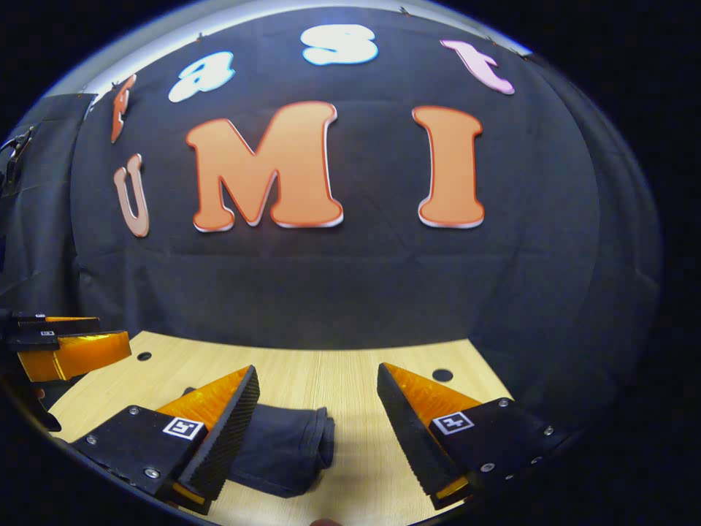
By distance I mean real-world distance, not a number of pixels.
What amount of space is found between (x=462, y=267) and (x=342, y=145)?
0.405 meters

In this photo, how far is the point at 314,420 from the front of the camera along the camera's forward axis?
1.056 feet

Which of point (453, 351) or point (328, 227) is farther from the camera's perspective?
point (453, 351)

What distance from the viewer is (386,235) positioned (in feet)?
1.578

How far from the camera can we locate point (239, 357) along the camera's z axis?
0.526m

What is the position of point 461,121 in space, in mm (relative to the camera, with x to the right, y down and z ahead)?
(266, -354, 391)

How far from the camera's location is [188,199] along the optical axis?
44.5cm

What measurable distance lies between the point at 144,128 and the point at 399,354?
1028 mm

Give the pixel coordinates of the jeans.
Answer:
(282, 451)

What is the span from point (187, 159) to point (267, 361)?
612 millimetres

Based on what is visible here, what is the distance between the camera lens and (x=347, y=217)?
46.3 centimetres

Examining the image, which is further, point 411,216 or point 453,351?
point 453,351

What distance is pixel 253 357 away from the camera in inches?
20.82

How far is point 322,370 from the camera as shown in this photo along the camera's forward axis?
50.1 cm

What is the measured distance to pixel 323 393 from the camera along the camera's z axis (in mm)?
422

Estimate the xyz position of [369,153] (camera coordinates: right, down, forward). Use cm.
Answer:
(4.7, -24.4, 42.0)

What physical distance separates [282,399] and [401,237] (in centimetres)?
45.7

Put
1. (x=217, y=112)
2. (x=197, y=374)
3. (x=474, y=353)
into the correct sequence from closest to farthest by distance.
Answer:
1. (x=217, y=112)
2. (x=197, y=374)
3. (x=474, y=353)
